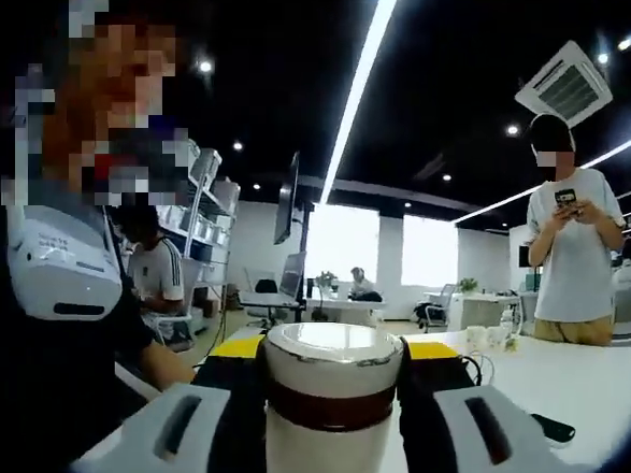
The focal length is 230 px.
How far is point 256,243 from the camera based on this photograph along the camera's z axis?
439.9 centimetres

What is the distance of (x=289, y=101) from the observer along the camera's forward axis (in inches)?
93.47

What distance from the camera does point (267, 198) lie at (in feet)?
15.603

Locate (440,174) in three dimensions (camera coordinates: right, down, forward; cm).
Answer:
(214.1, -107.9, 338.7)

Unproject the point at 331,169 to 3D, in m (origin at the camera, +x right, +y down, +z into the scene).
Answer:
(0.239, -1.022, 3.331)

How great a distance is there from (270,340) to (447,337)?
42.14 inches

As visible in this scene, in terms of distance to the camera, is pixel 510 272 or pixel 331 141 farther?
pixel 510 272

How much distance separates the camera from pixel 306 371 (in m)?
0.069

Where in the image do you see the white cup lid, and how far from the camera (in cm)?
(332, 354), 7.3 cm

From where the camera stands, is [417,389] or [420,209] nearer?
[417,389]

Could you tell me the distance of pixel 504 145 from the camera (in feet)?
7.121

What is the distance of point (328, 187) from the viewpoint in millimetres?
3858

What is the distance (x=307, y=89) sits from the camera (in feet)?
7.115

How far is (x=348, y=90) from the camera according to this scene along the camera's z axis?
2122 millimetres

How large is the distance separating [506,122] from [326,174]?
304.2 centimetres

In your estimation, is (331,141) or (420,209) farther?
(420,209)

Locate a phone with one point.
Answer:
[564, 197]

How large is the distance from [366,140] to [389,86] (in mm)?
1042

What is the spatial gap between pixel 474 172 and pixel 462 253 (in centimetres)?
205.5
